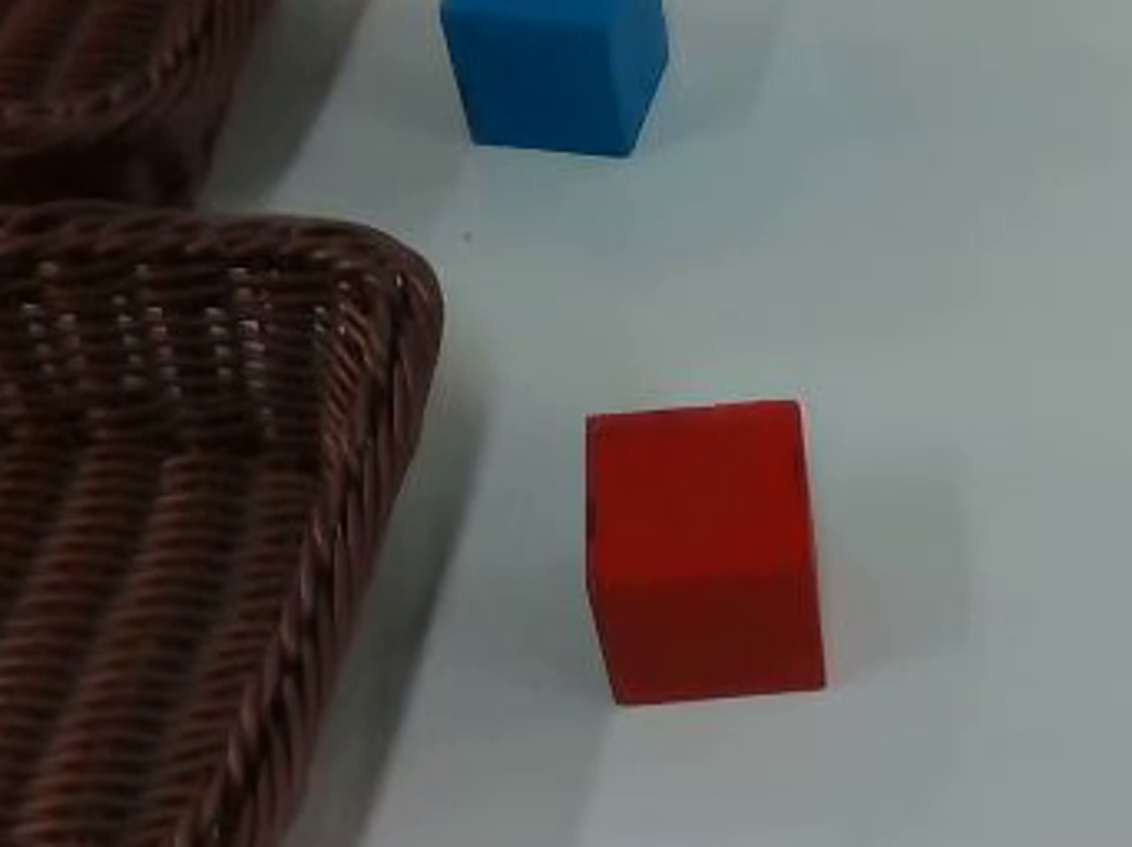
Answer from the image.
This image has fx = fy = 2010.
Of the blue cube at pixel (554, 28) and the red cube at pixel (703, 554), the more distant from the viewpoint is the blue cube.
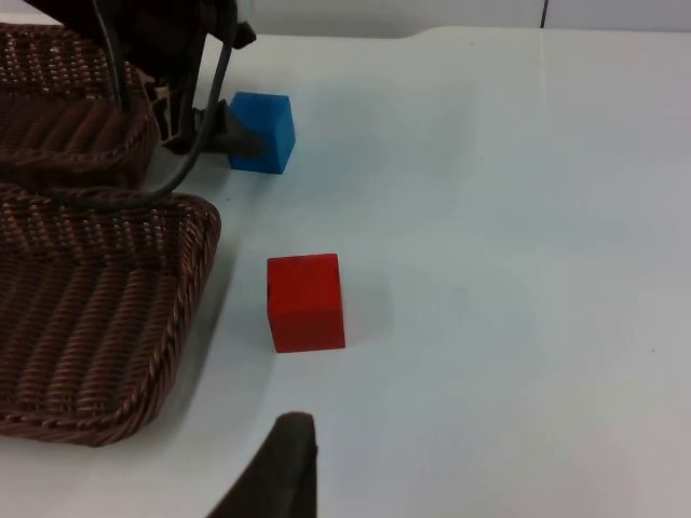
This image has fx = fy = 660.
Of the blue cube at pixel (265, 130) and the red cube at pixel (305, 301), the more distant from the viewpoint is the blue cube.
